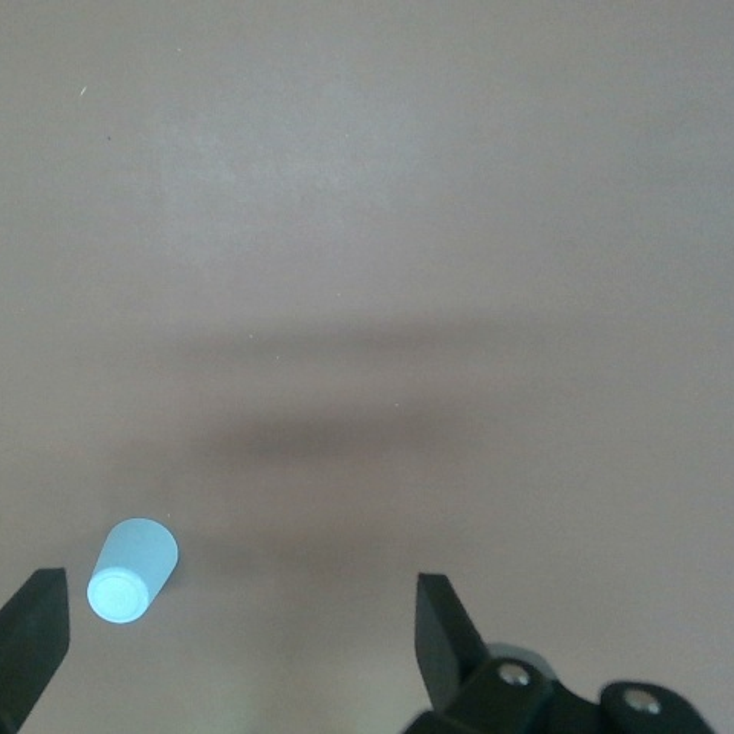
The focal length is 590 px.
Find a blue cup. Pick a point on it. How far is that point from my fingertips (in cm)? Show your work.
Where the fingertips would meet: pixel (247, 584), depth ≈ 16.4 cm
Blue cup: pixel (132, 572), depth ≈ 52.6 cm
Forward = object depth - fingertip depth = 52.6 - 16.4 = 36.2 cm
Right of the fingertips ≈ -12.7 cm
Down from the fingertips ≈ 12.2 cm
Distance = sqrt(forward^2 + right^2 + down^2) = sqrt(36.2^2 + (-12.7)^2 + 12.2^2) = 40.3 cm
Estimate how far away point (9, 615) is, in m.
0.126
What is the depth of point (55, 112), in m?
0.520
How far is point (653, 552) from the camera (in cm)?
59.6
